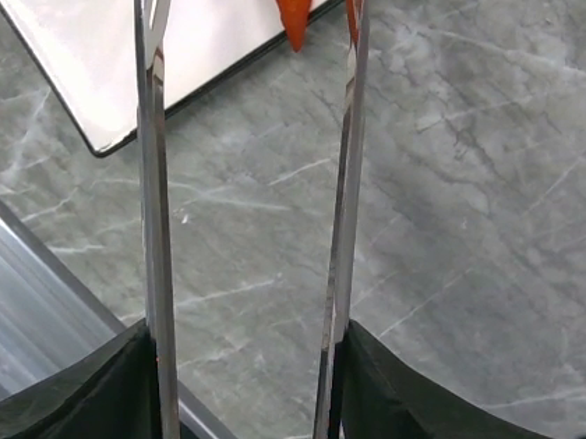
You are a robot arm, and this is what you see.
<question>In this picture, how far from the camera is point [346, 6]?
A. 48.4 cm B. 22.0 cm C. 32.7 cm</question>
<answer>B.</answer>
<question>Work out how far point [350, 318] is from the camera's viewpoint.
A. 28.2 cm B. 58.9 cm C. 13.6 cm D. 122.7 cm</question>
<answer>A.</answer>
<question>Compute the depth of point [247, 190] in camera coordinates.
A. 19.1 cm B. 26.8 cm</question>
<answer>B.</answer>
